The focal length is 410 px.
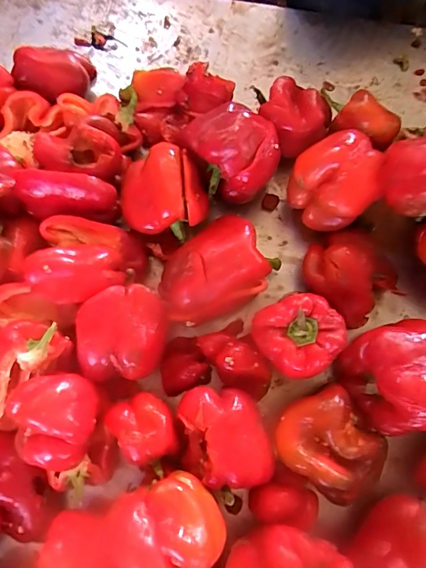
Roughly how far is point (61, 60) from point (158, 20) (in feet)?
0.543

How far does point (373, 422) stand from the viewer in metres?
0.429

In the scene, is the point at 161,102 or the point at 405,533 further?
the point at 161,102

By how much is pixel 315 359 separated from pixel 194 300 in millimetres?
140

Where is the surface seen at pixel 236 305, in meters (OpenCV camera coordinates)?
(0.026, 0.024, 0.461)

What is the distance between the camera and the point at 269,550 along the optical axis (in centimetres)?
38.8

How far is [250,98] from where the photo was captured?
1.950ft

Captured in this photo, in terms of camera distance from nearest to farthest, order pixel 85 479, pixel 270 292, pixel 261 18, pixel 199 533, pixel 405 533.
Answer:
pixel 199 533
pixel 405 533
pixel 85 479
pixel 270 292
pixel 261 18

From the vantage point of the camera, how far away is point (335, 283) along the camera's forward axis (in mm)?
473

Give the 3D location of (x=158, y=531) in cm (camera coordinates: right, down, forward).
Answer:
(-4.6, 21.0, 35.0)

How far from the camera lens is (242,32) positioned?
1.988ft

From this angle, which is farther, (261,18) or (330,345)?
(261,18)

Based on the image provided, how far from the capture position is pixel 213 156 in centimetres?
47.5

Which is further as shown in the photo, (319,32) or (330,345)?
(319,32)

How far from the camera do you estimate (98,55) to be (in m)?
0.617

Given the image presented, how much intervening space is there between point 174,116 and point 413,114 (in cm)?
33.2

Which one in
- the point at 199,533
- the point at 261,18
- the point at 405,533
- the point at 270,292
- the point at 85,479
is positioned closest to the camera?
the point at 199,533

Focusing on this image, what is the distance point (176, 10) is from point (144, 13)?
0.048m

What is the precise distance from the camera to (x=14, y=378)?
1.378ft

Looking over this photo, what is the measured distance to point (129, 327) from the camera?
431 mm

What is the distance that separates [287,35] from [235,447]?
57.6 centimetres

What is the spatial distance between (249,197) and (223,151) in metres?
0.072

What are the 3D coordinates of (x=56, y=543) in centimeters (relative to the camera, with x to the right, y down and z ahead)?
(-15.2, 25.2, 40.1)
